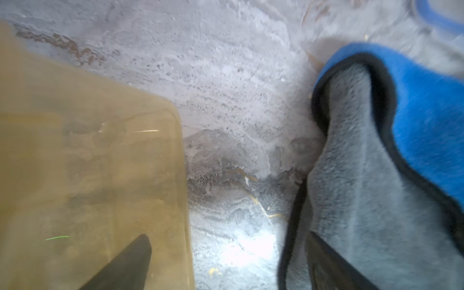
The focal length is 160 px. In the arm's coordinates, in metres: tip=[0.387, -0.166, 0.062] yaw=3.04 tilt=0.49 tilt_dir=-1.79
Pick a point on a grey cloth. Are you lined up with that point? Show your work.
Grey cloth: at (376, 218)
Where the gripper would land: (224, 211)
Offset right in the picture ≈ 0.106 m
Offset up in the picture ≈ 0.004 m
Picture right, in the arm's axes = (cos(yaw), sin(yaw)) = (cos(3.04), sin(3.04)) = (-0.995, 0.101)
Picture up, in the arm's axes = (-sin(yaw), cos(yaw)) = (-0.101, -0.995)
Move = offset right × picture right + offset up × picture up = 0.106 × (-0.995, 0.101) + 0.004 × (-0.101, -0.995) = (-0.106, 0.007) m
Goal = tip + move = (0.387, -0.166) + (-0.106, 0.007) = (0.281, -0.159) m
Length of the move = √((-0.106)² + 0.007²) = 0.106 m
Lined up (within 0.02 m)? 0.106 ≥ 0.02, so no
